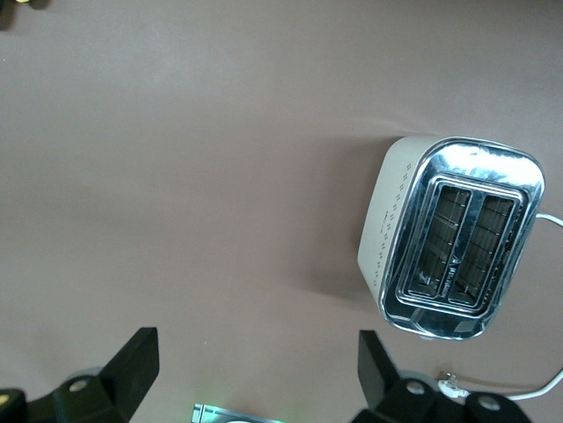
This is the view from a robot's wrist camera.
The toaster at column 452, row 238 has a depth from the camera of 41 centimeters.
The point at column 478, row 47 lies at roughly 52 centimeters from the camera.
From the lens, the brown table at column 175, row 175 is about 58 centimeters away.
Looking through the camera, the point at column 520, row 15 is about 50 centimeters away.
